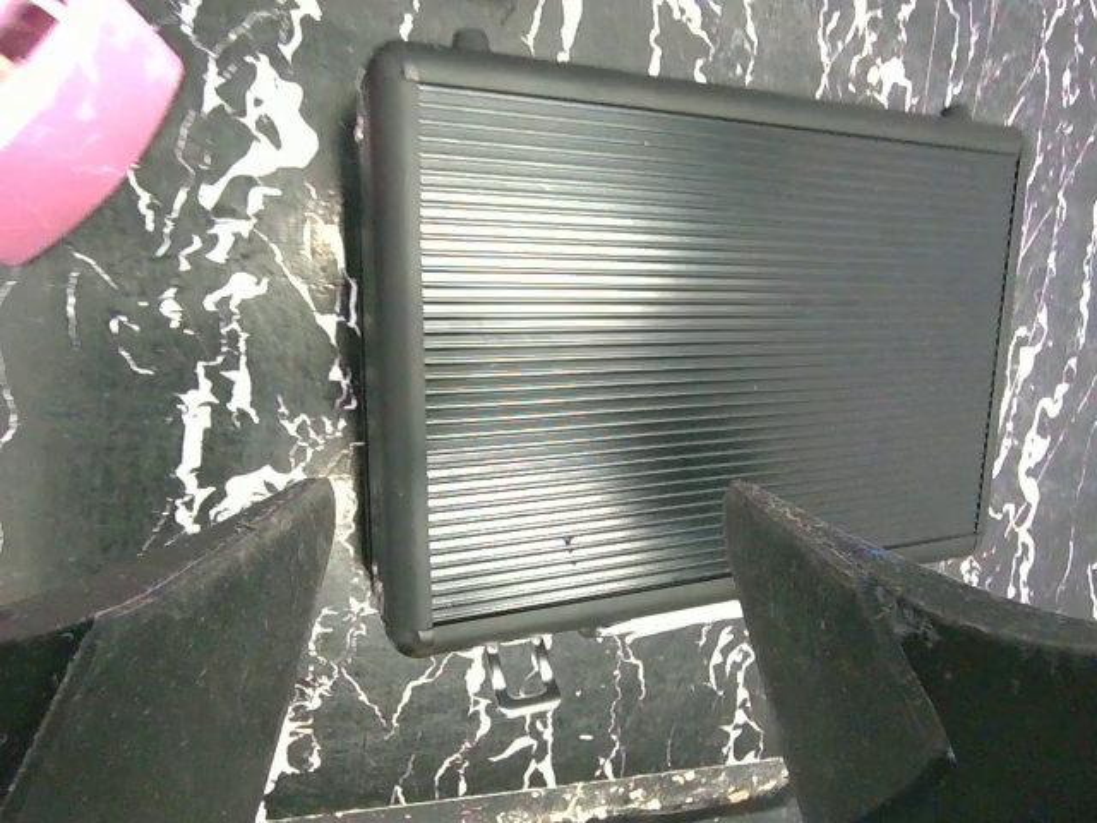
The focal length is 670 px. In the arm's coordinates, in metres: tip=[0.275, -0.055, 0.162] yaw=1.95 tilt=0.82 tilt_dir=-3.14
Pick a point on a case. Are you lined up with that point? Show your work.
Case: pixel (645, 290)
Where the gripper would land, going straight down: (439, 441)
Offset right in the picture ≈ 0.076 m
Offset up in the picture ≈ 0.052 m
Picture right, in the arm's axes = (cos(yaw), sin(yaw)) = (cos(1.95), sin(1.95)) = (-0.370, 0.929)
Picture up, in the arm's axes = (-sin(yaw), cos(yaw)) = (-0.929, -0.370)
Move = offset right × picture right + offset up × picture up = 0.076 × (-0.370, 0.929) + 0.052 × (-0.929, -0.370) = (-0.076, 0.051) m
Target = tip + move = (0.275, -0.055) + (-0.076, 0.051) = (0.199, -0.004) m
Length of the move = √((-0.076)² + 0.051²) = 0.092 m
Lined up (within 0.02 m)? 0.092 ≥ 0.02, so no
